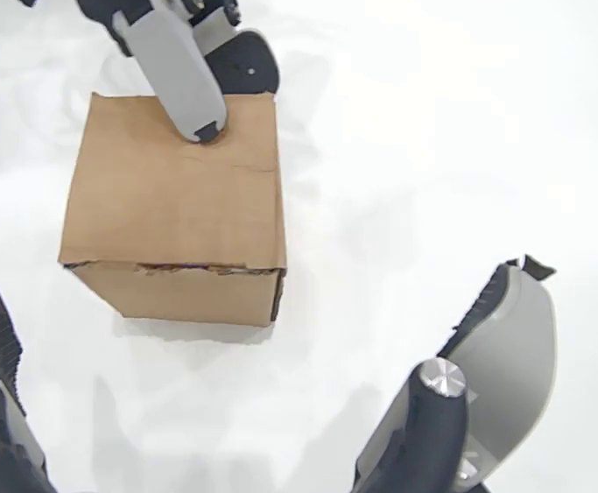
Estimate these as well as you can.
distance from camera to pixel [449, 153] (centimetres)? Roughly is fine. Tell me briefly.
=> The depth is 28 centimeters.
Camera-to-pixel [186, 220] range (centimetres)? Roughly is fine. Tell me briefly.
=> Estimated at 15 centimeters.
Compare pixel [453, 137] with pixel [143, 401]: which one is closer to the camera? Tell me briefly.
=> Pixel [143, 401] is closest.
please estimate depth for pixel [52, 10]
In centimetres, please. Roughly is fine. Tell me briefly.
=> Around 31 centimeters.
